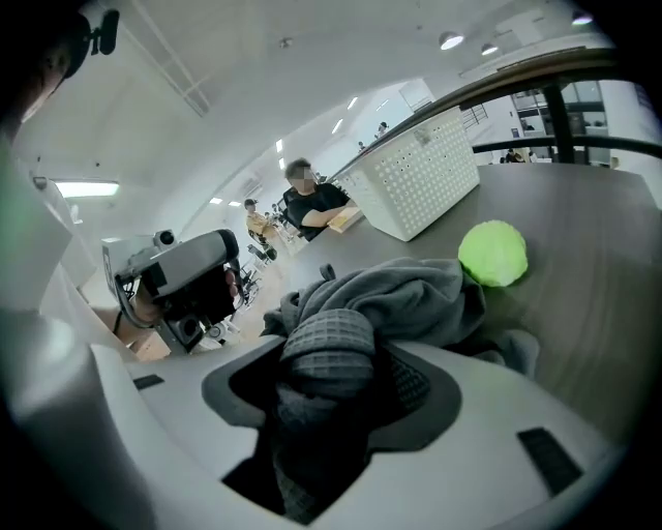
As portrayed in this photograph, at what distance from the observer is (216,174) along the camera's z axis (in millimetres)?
2033

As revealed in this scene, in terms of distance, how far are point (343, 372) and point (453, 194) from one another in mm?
436

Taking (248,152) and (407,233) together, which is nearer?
(407,233)

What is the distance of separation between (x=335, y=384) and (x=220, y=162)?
317.3cm

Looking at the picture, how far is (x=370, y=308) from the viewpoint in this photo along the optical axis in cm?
10.7

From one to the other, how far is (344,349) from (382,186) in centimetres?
29.3

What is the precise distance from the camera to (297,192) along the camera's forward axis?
121.5cm

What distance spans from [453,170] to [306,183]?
3.494ft

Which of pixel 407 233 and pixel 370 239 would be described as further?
pixel 370 239

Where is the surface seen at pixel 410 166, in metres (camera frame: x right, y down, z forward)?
(0.156, -0.192, 0.270)

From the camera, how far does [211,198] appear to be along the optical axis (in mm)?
2139

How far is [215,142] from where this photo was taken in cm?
182.3

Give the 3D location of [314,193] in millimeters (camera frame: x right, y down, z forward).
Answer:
(-154, -545, 1197)

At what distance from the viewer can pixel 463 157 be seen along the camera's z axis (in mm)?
273

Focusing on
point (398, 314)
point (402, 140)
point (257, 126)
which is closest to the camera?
point (398, 314)

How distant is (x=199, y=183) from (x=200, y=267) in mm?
3167

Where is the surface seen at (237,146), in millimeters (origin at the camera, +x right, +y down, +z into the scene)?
(-1596, -1879, 1978)

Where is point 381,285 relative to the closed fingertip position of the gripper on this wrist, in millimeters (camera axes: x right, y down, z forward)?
(42, -34, 6)

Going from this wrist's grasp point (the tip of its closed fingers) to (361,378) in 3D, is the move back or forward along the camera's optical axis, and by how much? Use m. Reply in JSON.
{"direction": "back", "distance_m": 0.031}

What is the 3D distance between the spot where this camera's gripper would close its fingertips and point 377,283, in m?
0.054

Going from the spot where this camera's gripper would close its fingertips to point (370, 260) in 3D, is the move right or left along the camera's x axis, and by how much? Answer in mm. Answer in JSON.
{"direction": "right", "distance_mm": 103}

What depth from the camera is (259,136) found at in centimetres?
202.3

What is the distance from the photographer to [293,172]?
1083 millimetres

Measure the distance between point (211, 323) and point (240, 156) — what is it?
2972 mm

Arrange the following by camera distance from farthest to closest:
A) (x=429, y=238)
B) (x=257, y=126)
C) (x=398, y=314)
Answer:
1. (x=257, y=126)
2. (x=429, y=238)
3. (x=398, y=314)

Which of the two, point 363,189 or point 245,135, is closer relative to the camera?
point 363,189

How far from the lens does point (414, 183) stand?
28.7 centimetres
